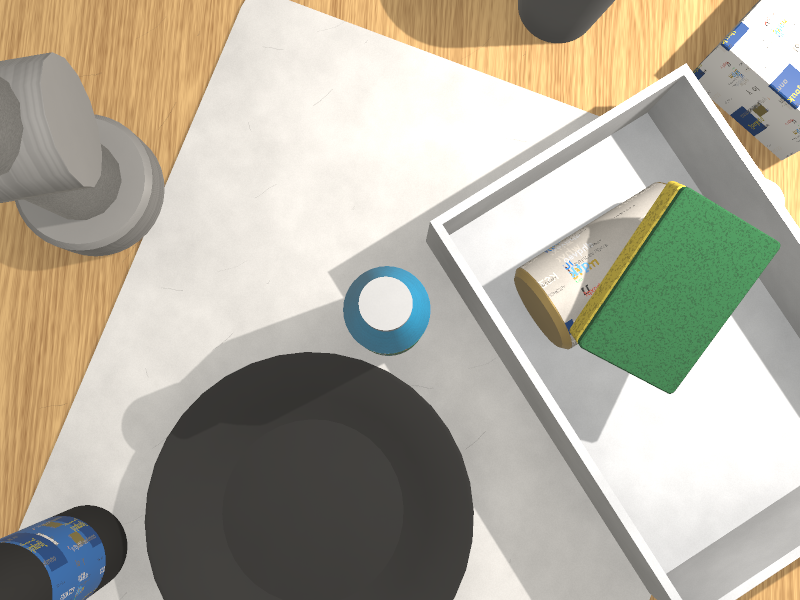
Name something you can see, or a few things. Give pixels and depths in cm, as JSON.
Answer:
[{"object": "bottle", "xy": [387, 310], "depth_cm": 40.8}, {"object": "sponge", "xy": [673, 287], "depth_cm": 45.0}]

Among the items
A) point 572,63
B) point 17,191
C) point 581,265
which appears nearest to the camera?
point 17,191

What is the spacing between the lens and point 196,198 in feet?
1.815

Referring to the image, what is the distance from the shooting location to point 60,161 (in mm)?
393

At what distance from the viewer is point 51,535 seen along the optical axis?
0.449 m

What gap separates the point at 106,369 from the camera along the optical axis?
1.776ft

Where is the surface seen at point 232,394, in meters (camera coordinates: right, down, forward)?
(-0.118, 0.067, 0.520)

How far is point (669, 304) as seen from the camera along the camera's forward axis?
0.453m

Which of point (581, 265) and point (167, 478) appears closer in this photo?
point (581, 265)

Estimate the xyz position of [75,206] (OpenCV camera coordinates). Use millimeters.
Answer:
(-214, -62, 485)

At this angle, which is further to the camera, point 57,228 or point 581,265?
point 57,228

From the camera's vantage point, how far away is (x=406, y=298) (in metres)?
0.409

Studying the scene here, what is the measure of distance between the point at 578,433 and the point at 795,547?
0.494ft

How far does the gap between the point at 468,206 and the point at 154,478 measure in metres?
0.284

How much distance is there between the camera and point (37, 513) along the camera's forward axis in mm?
532

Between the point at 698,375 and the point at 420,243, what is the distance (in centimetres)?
22.5

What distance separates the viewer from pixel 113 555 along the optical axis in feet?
1.652

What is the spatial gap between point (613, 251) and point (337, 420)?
0.226 m
